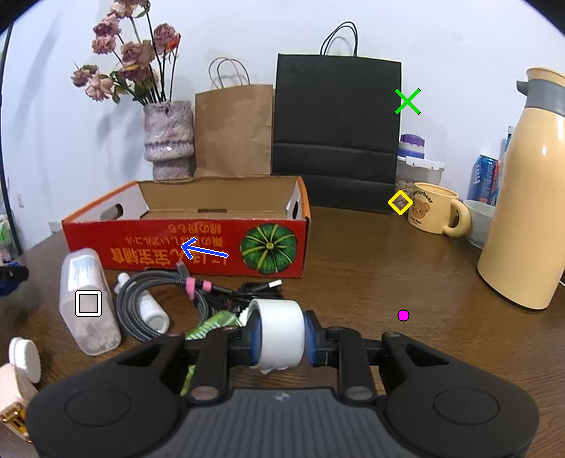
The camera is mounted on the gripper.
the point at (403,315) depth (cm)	24
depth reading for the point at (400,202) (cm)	53
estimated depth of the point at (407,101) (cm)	51
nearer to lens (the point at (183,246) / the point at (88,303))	point at (88,303)
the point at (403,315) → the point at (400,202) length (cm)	36
